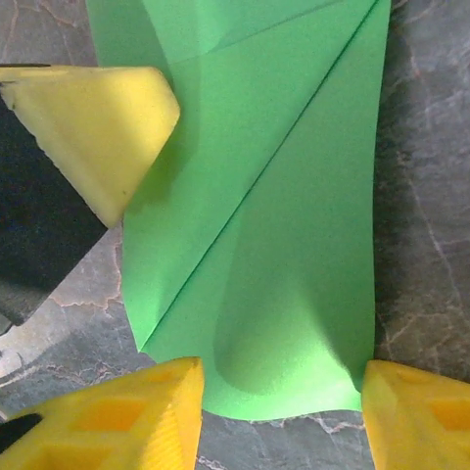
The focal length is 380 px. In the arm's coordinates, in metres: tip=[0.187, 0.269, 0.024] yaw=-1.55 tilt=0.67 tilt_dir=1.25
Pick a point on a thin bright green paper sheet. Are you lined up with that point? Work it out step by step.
Thin bright green paper sheet: pixel (247, 250)
Spot straight below the gripper: (302, 363)
Gap right in the image ≈ -0.017 m
Gap up in the image ≈ 0.027 m
Image right, in the arm's axes = (cos(yaw), sin(yaw)) = (cos(-1.55), sin(-1.55)) = (0.021, -1.000)
Image up, in the arm's axes = (-sin(yaw), cos(yaw)) = (1.000, 0.021)
Move = gap right · image right + gap up · image up = -0.017 · (0.021, -1.000) + 0.027 · (1.000, 0.021) = (0.027, 0.018) m
Goal = tip + move = (0.187, 0.269) + (0.027, 0.018) = (0.214, 0.287) m
Distance to move = √(0.027² + 0.018²) = 0.032 m
Lined up (within 0.02 m)? 0.032 ≥ 0.02, so no
